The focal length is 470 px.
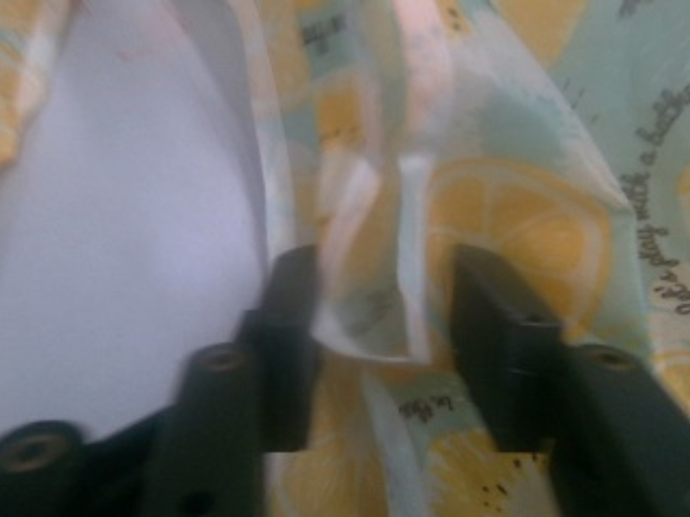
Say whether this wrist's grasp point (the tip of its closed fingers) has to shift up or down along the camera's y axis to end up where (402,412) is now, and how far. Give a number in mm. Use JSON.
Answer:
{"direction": "down", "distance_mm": 26}

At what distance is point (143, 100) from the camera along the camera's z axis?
13.7 cm

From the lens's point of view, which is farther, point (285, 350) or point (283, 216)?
point (283, 216)

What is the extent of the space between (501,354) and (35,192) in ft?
0.40

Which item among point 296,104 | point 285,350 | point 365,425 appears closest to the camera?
point 285,350

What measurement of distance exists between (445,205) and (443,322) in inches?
1.05

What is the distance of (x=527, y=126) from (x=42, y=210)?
12.1 centimetres

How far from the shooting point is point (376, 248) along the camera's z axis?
99 millimetres

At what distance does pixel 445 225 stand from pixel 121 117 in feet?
0.32

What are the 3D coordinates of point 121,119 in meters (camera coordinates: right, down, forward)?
(-0.064, -0.040, 0.134)

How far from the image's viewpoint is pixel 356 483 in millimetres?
95

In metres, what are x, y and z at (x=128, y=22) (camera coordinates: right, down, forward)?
(-0.068, -0.074, 0.146)

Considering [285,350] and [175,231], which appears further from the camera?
[175,231]

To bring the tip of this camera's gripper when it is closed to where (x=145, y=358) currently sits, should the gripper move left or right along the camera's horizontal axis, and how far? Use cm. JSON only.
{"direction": "left", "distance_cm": 5.2}

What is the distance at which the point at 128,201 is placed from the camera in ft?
0.41

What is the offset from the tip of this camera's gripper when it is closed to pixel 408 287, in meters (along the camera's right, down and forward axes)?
(0.004, 0.000, -0.016)

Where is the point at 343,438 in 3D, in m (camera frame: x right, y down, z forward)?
(0.000, 0.037, 0.096)

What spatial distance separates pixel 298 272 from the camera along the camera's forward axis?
0.09 metres

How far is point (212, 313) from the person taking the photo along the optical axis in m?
0.11

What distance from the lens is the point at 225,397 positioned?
0.06m

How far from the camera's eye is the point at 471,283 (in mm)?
89

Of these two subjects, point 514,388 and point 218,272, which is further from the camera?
point 218,272

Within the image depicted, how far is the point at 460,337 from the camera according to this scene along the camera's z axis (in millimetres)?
92

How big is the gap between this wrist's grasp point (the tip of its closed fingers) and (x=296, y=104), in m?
0.05

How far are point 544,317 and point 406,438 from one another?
0.131 feet

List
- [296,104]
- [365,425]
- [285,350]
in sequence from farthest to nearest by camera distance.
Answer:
[296,104] → [365,425] → [285,350]

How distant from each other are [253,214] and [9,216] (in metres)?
0.07
